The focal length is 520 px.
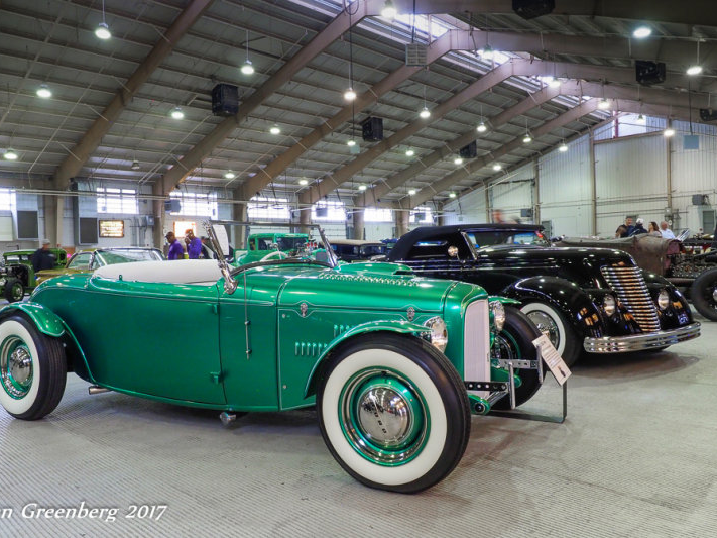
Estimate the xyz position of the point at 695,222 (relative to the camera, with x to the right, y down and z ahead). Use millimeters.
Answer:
(15249, -2103, 24285)

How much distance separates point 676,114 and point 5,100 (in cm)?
2401

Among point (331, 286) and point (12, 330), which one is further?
point (12, 330)

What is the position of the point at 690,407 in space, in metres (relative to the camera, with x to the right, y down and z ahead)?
(2.26, 0.94, 3.65)

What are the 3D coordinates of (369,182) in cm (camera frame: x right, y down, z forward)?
(58, -468, 2832)

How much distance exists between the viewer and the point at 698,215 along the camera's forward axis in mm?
24194

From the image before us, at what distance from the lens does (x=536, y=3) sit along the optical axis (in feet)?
31.2

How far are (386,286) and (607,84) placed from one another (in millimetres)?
20211

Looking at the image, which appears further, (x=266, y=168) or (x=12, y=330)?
(x=266, y=168)

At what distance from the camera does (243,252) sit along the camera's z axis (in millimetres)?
3571

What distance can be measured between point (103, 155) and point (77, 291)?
60.1ft

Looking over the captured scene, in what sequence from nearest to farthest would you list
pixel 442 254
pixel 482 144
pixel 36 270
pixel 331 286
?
1. pixel 331 286
2. pixel 442 254
3. pixel 36 270
4. pixel 482 144

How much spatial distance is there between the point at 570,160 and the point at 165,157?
20.8m

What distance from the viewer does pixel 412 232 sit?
616 centimetres

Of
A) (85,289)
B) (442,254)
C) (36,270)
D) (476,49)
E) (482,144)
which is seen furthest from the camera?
(482,144)

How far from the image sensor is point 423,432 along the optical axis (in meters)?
2.29

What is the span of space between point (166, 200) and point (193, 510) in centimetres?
2153

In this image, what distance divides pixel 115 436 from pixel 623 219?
27871 millimetres

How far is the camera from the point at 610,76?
51.9ft

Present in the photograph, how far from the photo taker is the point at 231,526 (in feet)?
6.80

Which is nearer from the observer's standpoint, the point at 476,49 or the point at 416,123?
the point at 476,49

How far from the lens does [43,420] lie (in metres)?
3.48

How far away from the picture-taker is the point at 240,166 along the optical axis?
75.3ft
